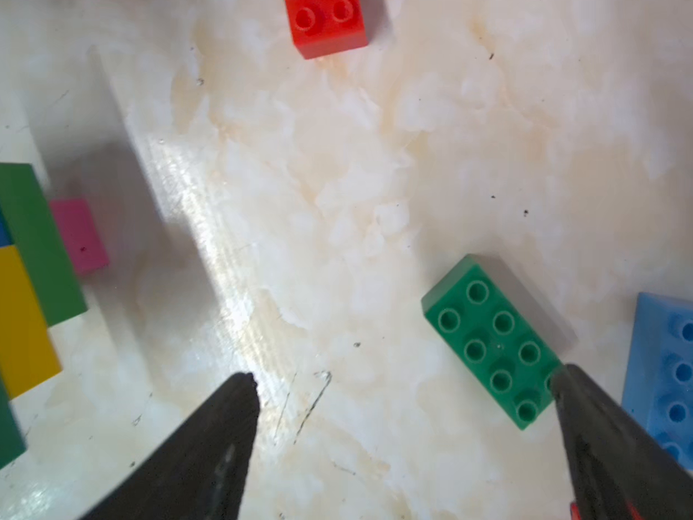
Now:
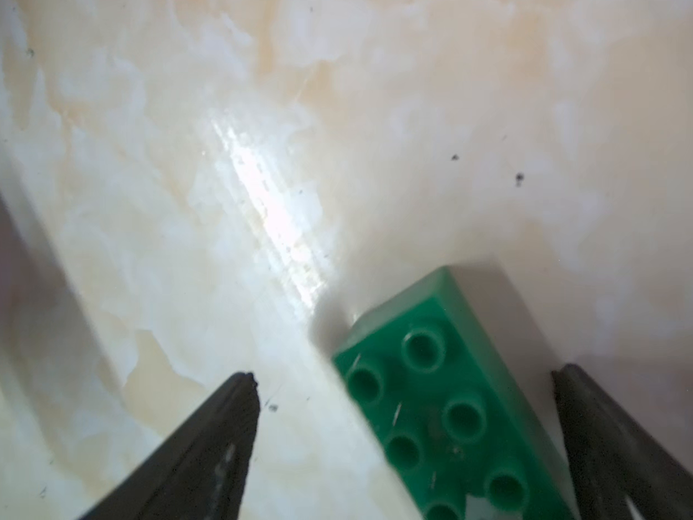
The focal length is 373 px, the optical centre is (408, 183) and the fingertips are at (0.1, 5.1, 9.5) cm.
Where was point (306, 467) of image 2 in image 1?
[375, 384]
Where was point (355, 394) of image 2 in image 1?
[441, 327]
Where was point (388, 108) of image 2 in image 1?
[457, 163]
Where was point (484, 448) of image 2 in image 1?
[515, 336]
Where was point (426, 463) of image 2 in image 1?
[487, 353]
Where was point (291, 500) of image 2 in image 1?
[360, 408]
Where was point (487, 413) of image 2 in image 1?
[514, 319]
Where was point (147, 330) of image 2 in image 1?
[265, 289]
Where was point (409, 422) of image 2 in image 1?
[470, 336]
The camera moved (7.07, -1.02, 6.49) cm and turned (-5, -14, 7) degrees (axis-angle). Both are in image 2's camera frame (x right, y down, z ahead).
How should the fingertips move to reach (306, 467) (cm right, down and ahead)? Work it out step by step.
In image 1: (375, 384)
Lens distortion: small
Corrected for the turn = (375, 384) rotated by (5, 14, -7) degrees = (488, 343)
Parallax in x = 488 - 306 = 182 px
Pixels from centre = 488 - 408 = 80 px
Depth = (focal length * move right - pixels from centre * move ahead) / parallax = (373 * 7.07 - 80 * 6.49) / 182 = (2637.11 - 519.2) / 182 = 2117.91 / 182 = 11.6 cm
Right of the camera ≈ -3.1 cm
Down from the camera ≈ 8.2 cm
Offset = (right, down, depth) - fingertips = (-3.1, 8.2, 11.6) - (0.1, 5.1, 9.5) = (-3.2, 3.1, 2.1) cm
Is that point where the fingertips would close? no
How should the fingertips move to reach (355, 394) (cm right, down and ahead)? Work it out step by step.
In image 1: (441, 327)
Lens distortion: small
Corrected for the turn = (441, 327) rotated by (5, 14, -7) degrees = (551, 287)
Parallax in x = 551 - 355 = 196 px
Pixels from centre = 551 - 408 = 143 px
Depth = (focal length * move right - pixels from centre * move ahead) / parallax = (373 * 7.07 - 143 * 6.49) / 196 = (2637.11 - 928.07) / 196 = 1709.04 / 196 = 8.7 cm
Right of the camera ≈ -1.2 cm
Down from the camera ≈ 4.6 cm
Offset = (right, down, depth) - fingertips = (-1.2, 4.6, 8.7) - (0.1, 5.1, 9.5) = (-1.3, -0.5, -0.8) cm
Is that point where the fingertips would close? yes
